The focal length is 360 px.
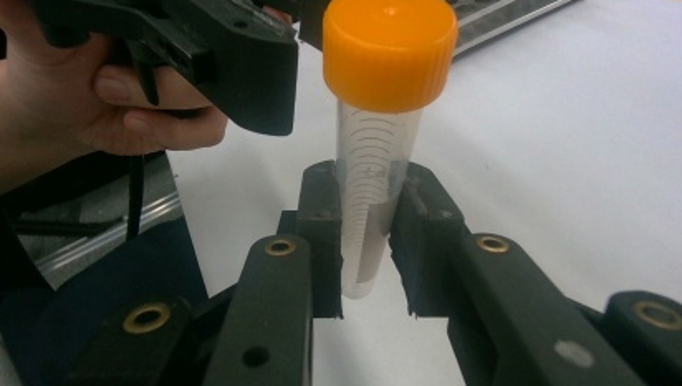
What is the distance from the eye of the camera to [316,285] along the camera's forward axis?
81 millimetres

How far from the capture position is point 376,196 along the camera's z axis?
0.273 feet

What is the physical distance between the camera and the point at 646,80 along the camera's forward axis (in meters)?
0.28

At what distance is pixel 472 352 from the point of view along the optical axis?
0.232ft

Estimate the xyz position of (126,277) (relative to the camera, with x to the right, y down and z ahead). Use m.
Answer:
(-0.180, 0.071, 0.298)

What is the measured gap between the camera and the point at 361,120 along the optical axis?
6.5cm

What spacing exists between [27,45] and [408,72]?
0.15m

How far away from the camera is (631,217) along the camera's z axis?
21.0 cm

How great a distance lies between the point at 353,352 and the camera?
0.628 ft

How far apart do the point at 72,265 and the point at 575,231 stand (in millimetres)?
1392

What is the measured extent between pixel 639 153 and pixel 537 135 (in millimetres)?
63

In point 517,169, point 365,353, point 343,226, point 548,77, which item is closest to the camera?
point 343,226

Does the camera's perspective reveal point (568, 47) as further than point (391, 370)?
Yes

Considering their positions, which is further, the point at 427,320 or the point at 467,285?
the point at 427,320

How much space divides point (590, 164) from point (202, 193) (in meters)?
0.29

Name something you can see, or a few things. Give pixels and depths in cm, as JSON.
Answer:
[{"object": "orange-capped tube", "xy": [378, 153], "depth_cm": 7.2}]

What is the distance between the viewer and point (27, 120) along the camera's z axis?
0.18 metres

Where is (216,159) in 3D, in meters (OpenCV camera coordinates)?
(-0.115, -0.031, 0.331)
